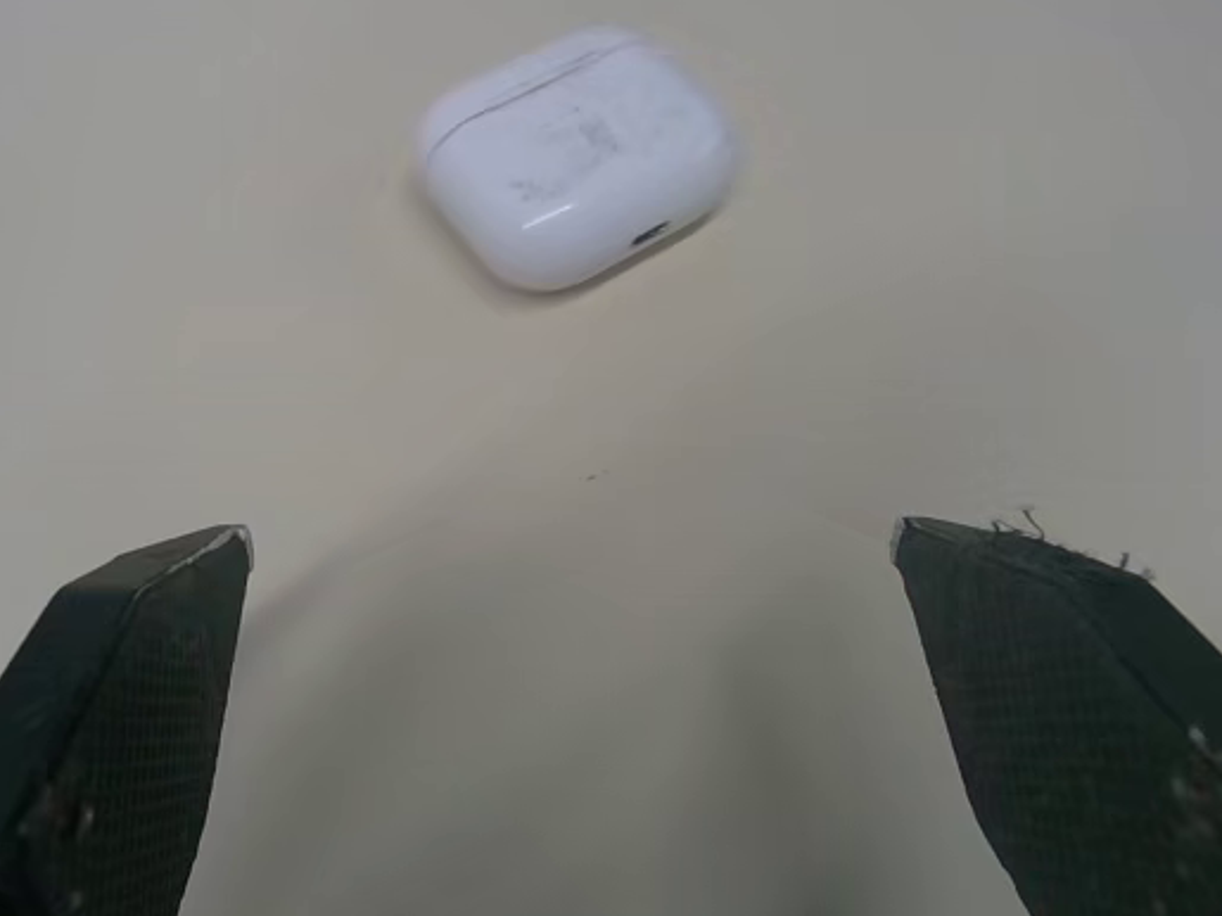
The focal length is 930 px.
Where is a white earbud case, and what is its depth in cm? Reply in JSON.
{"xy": [580, 153], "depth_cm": 14.8}
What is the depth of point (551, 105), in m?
0.152
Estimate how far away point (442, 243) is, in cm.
16.4
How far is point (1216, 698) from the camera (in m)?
0.062
